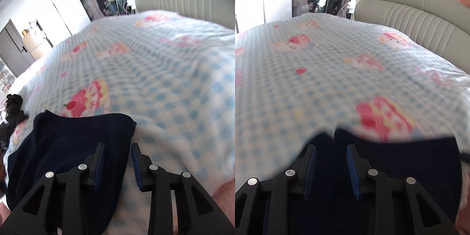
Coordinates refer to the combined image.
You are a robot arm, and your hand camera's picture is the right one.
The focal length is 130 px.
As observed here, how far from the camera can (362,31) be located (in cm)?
59.2

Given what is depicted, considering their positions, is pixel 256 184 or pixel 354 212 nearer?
pixel 256 184

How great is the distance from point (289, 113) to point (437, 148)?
0.298 m

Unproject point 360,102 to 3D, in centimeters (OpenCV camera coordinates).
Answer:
(1.7, -3.1, 27.7)

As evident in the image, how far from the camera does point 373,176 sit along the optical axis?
7.6 cm

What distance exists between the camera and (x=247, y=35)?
0.485 meters

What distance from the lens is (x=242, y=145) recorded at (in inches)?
6.11

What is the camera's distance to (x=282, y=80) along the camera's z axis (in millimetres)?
287

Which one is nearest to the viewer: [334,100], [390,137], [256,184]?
[256,184]

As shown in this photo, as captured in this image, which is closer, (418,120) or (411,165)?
(411,165)

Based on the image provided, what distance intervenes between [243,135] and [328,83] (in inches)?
8.92

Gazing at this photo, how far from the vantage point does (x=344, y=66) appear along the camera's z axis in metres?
0.376

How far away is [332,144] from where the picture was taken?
0.195 m

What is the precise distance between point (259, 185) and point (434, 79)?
0.512m

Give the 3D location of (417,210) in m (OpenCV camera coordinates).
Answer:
(0.036, 0.047, 0.048)

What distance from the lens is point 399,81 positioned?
37.6cm

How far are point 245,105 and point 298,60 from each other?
0.761 feet
